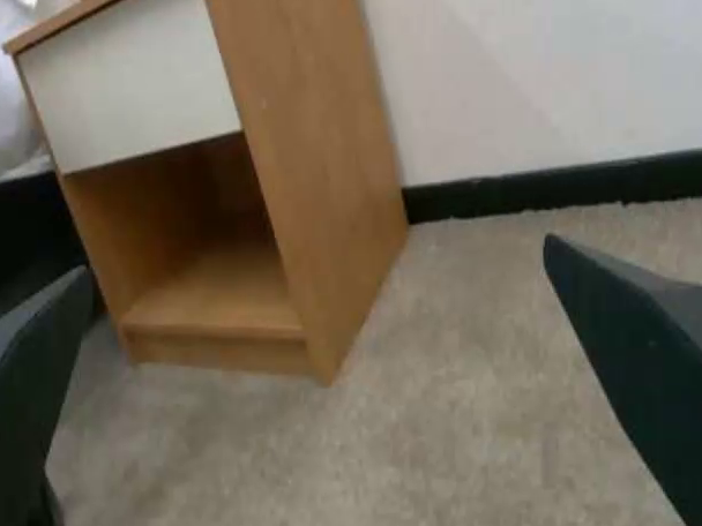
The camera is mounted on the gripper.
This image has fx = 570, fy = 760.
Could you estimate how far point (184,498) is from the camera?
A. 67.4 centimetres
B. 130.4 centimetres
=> A
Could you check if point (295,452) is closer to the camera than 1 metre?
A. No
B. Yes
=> B
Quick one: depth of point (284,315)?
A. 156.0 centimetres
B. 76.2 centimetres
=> B
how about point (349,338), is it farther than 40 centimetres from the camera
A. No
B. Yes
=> B
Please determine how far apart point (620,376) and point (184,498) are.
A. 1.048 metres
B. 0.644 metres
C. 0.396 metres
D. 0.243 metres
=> B
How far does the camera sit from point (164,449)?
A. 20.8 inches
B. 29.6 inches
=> B
